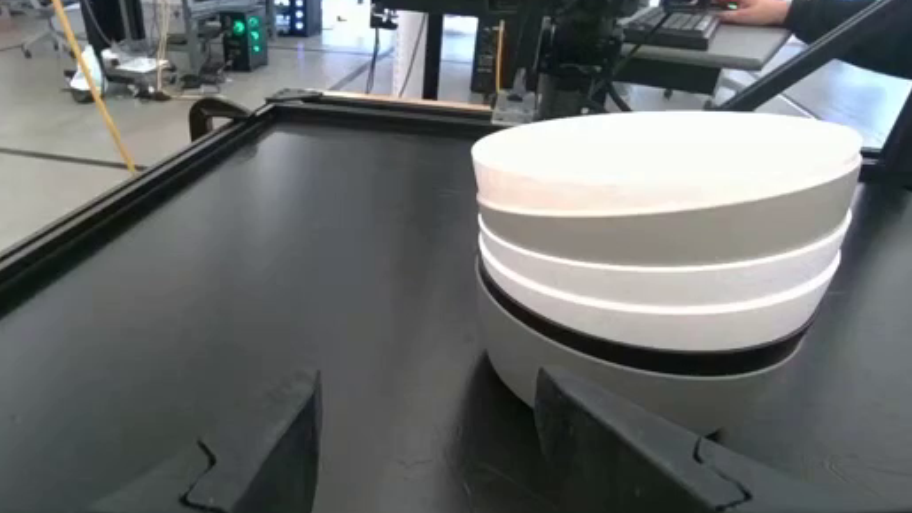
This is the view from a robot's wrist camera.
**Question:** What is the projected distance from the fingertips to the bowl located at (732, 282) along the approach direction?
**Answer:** Roughly 0.098 m

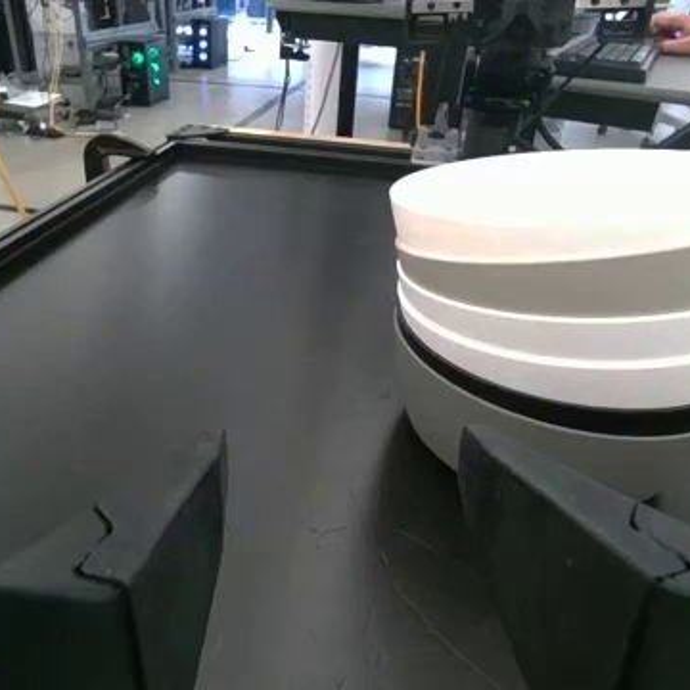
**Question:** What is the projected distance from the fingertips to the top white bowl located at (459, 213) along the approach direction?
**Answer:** Roughly 0.126 m

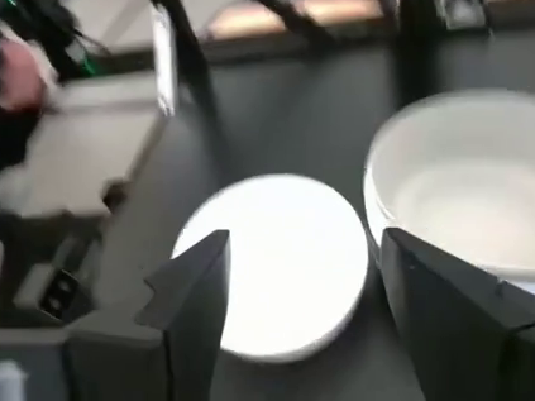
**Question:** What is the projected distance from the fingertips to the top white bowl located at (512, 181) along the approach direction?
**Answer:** Roughly 0.198 m

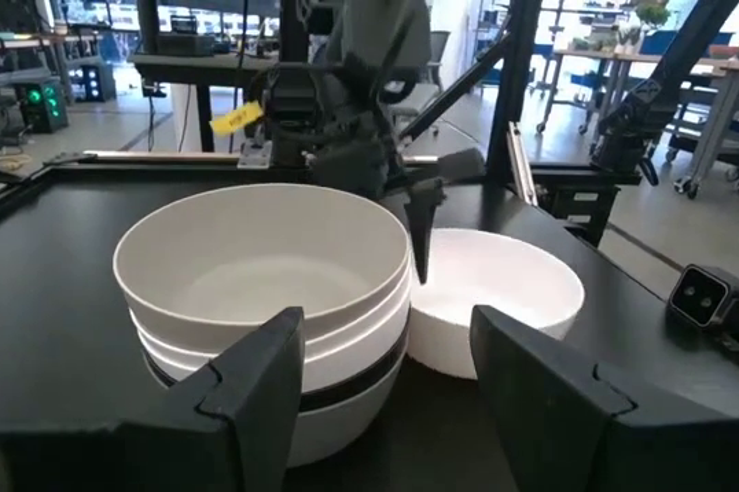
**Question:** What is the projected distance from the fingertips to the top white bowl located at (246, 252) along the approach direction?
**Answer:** Roughly 0.198 m

